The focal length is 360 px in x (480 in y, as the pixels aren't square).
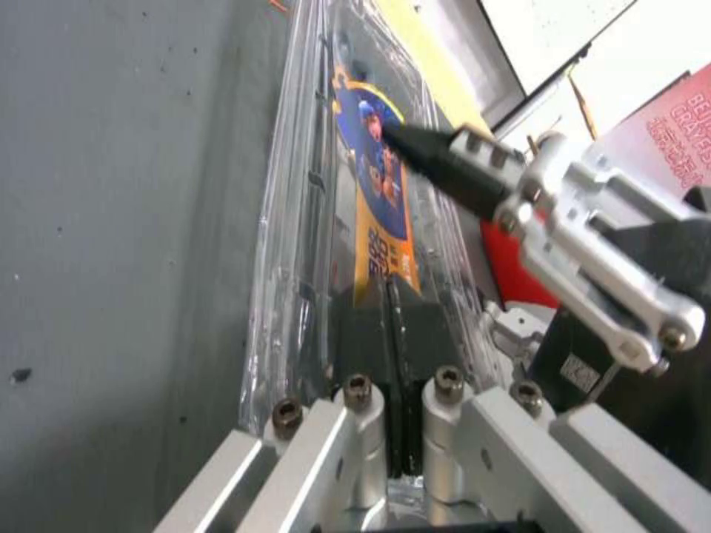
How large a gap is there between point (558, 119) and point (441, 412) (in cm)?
324.1

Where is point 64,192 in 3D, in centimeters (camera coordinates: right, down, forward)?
(-6.8, -1.4, 8.4)

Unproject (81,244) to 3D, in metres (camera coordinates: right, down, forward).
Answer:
(-0.063, -0.004, 0.083)

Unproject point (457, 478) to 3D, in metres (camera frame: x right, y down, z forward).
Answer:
(0.026, 0.039, 0.090)

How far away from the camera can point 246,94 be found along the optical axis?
15.1 centimetres

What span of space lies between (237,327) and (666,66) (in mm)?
3667

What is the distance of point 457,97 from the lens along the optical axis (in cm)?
54.9

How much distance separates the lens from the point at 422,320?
11.1cm

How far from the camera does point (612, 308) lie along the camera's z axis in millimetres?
117

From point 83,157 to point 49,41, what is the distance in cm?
2.7

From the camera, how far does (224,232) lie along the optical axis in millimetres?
116

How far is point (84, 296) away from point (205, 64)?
0.087 m

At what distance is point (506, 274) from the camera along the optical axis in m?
0.328

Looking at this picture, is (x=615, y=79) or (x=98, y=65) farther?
(x=615, y=79)

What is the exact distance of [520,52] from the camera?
2556 millimetres

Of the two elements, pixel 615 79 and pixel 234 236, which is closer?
pixel 234 236

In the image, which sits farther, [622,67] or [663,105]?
[622,67]

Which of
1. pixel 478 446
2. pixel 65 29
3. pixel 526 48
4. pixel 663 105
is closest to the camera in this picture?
pixel 478 446

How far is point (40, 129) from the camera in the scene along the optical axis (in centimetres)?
8.5

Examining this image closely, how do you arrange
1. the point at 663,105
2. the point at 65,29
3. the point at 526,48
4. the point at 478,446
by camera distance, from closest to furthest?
the point at 478,446 < the point at 65,29 < the point at 663,105 < the point at 526,48

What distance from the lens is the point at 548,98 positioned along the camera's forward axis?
8.960 feet

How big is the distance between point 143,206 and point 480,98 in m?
3.269

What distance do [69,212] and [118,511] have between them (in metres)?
0.052
